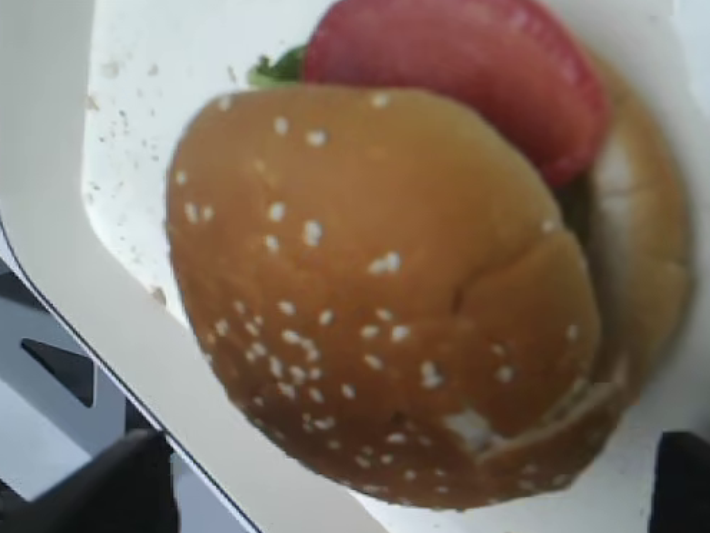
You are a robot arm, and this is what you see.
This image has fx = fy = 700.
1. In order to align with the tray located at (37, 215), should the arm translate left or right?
left
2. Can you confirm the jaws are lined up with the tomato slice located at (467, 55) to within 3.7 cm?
no
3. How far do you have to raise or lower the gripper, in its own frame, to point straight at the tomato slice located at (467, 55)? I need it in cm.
up by 6.9 cm
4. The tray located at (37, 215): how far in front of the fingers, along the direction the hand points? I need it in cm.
12.5 cm
